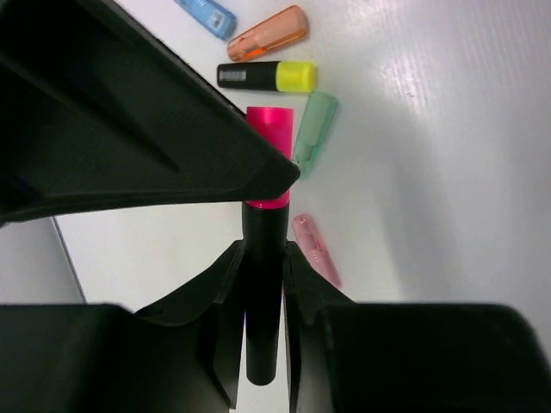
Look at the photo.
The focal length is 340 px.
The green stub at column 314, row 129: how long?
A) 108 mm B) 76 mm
B) 76 mm
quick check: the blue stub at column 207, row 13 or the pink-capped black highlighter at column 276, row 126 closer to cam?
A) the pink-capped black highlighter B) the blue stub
A) the pink-capped black highlighter
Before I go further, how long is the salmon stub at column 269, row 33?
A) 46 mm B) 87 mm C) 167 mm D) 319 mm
B) 87 mm
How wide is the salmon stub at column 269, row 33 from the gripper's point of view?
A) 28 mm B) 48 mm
A) 28 mm
